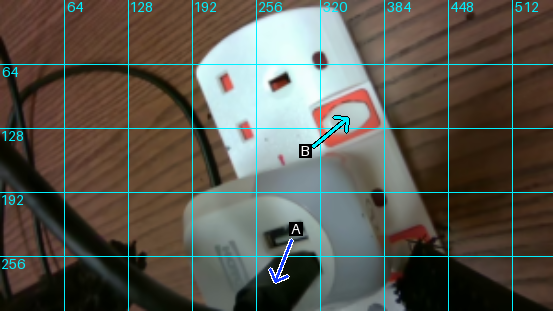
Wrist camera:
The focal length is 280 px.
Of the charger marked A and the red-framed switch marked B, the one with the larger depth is the red-framed switch.
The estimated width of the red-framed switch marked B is 0.015 meters.
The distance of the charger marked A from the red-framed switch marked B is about 0.063 meters.
